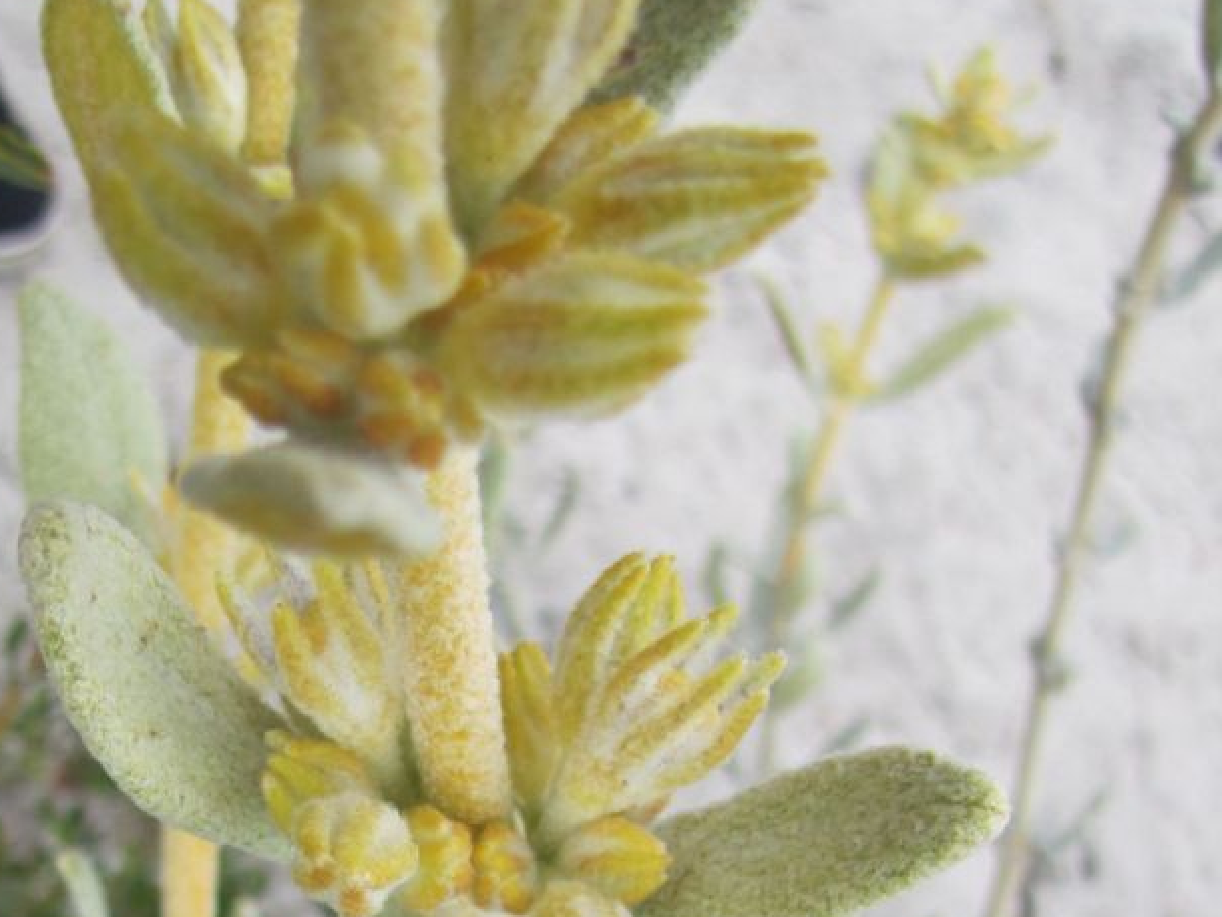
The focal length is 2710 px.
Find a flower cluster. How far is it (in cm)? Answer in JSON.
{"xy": [509, 877], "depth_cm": 16.4}
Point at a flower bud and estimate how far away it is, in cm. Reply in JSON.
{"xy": [201, 69], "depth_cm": 17.9}
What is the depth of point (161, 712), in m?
0.161
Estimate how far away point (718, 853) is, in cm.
16.7
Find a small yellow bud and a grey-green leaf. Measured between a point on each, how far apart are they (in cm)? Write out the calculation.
Small yellow bud: pixel (694, 196), depth ~ 14.2 cm
Grey-green leaf: pixel (819, 847), depth ~ 16.0 cm
Offset across the image ~ 3.6 cm
Depth offset = 16.0 - 14.2 = 1.8 cm
Distance = sqrt(offset across the image**2 + depth offset**2) = sqrt(3.6**2 + 1.8**2) = 4.0 cm
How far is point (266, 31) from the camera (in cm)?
17.4
